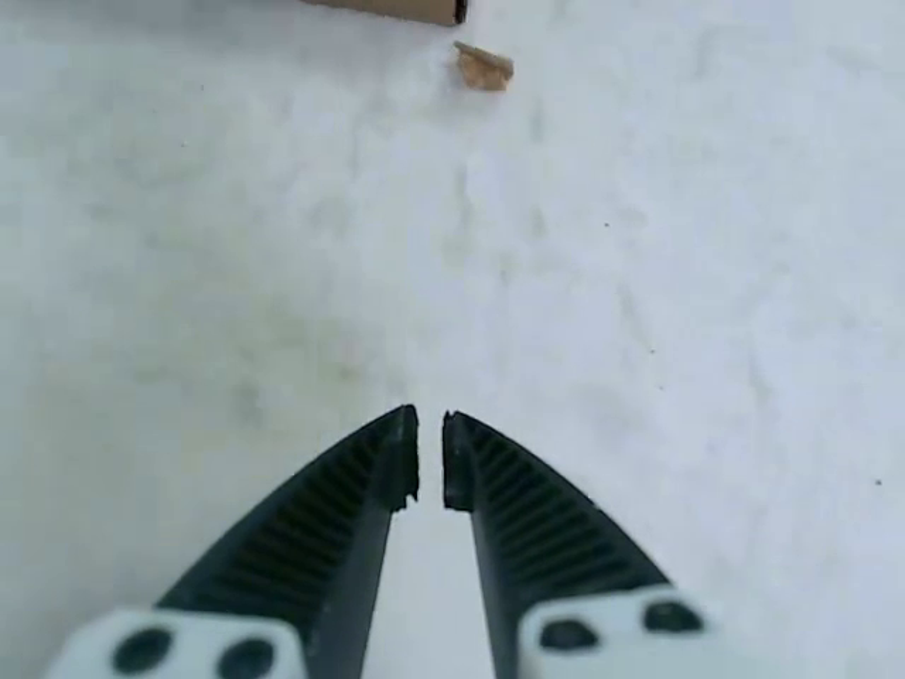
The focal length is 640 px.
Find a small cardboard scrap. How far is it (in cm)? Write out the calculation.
Pixel: (481, 67)
Opposite edges: (457, 62), (509, 79)
Size in the image = √((509 − 457)² + (79 − 62)²) = 55 px
Physical size ≈ 1.8 cm
Depth = focal length × physical size ÷ size in the image = 640 × 1.8 ÷ 55 = 20.9 cm
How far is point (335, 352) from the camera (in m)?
0.192
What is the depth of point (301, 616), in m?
0.081
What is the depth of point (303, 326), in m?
0.193
